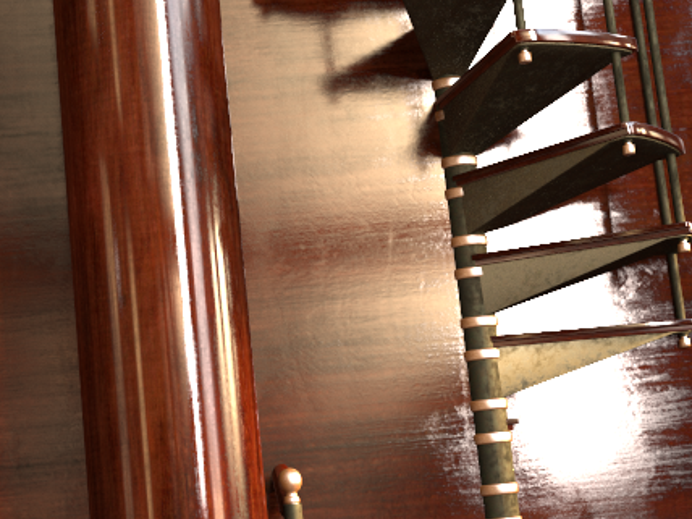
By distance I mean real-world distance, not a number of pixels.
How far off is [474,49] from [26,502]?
125 centimetres

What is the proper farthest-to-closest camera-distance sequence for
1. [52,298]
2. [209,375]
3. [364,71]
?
[364,71] → [52,298] → [209,375]

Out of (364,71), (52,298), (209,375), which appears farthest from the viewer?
(364,71)

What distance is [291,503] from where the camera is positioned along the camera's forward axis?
2615 millimetres

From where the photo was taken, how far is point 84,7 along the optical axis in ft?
8.31

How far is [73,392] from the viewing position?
9.03ft

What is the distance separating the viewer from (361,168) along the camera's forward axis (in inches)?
115

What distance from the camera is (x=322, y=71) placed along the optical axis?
2.95 meters

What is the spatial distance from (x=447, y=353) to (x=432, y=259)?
0.19m

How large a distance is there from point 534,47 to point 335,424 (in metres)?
0.83

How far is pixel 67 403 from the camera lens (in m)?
2.75

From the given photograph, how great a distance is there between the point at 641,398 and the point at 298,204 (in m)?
0.80

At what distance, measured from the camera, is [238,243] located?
8.40 ft

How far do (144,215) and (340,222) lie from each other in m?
0.56

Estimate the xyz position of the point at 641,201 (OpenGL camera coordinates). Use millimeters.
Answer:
(618, 122, -3023)

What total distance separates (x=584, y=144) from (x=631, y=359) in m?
0.51

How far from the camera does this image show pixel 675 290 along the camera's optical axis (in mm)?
2987

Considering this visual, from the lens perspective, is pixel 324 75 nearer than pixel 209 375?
No

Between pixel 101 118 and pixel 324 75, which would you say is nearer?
pixel 101 118

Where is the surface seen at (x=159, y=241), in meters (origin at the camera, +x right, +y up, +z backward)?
(-0.32, 0.03, -2.44)

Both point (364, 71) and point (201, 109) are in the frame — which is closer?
point (201, 109)

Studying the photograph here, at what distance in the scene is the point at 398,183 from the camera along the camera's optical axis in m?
2.94

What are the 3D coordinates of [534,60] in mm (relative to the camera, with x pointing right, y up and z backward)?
(349, 369, -2665)
